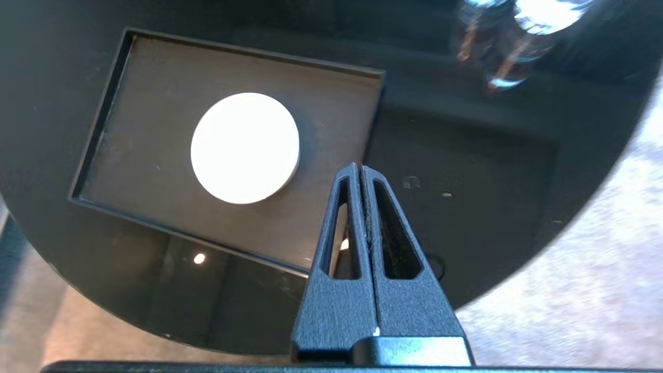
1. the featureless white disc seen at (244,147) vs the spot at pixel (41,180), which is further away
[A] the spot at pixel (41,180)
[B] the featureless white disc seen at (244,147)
[A]
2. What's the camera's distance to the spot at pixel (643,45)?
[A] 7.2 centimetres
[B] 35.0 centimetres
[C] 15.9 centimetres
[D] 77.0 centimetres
[B]
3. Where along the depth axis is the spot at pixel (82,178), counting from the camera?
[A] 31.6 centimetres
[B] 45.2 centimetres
[B]
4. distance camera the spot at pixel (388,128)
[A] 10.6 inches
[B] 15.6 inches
[B]
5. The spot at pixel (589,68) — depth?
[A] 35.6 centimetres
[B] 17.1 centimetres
[A]
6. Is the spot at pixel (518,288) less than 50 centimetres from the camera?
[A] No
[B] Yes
[A]
